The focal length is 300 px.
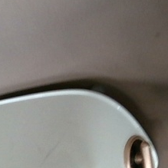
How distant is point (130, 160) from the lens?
24.3 centimetres

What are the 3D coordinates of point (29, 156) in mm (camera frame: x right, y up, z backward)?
(-41, -55, -233)

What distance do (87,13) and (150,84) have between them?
79 mm

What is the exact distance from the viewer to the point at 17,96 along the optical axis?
1.150ft

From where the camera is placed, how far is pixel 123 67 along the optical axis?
0.251 metres

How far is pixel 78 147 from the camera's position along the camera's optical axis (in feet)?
0.749

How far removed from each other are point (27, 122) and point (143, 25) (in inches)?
5.29

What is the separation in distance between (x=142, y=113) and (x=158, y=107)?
2.1 cm

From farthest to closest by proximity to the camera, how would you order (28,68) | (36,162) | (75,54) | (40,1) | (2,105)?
(2,105)
(28,68)
(75,54)
(40,1)
(36,162)

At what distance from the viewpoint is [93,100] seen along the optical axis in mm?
259

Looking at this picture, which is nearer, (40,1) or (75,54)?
(40,1)

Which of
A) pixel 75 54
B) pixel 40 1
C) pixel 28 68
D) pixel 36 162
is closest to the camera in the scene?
pixel 36 162

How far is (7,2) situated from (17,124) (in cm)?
10.6

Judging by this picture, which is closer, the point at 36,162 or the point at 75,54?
the point at 36,162

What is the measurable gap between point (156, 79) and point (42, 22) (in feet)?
0.348

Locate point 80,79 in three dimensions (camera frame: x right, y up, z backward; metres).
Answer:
(-0.002, 0.004, -0.284)

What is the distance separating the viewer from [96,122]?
0.804 ft

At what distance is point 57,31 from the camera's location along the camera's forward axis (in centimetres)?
25.7

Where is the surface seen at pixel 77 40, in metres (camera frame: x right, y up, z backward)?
(-0.005, 0.036, -0.254)

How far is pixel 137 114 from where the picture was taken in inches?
11.17

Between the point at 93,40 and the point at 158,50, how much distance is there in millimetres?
55

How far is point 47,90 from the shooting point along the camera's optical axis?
1.048 feet
